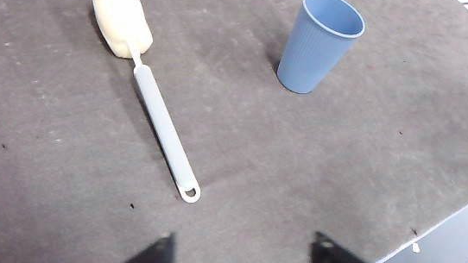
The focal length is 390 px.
1. Pushing the cup rightward: does that bring it nearer the image centre?
No
2. In the camera's view, which direction should the gripper travel to reach the cup, right or left?
Right
